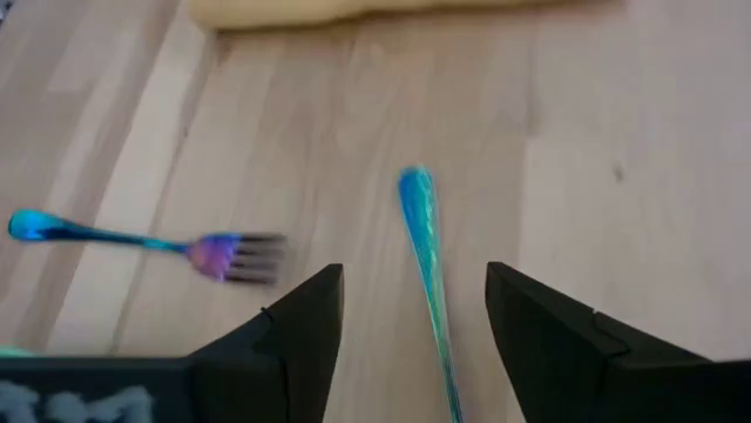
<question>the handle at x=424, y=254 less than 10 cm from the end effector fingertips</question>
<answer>yes</answer>
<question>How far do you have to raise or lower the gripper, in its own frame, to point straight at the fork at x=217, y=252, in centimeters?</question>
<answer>It's 3.0 cm down.</answer>
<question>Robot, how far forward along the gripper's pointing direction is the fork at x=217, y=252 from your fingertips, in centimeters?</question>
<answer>7.6 cm in the pointing direction.</answer>
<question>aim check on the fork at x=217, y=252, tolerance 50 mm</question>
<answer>no</answer>
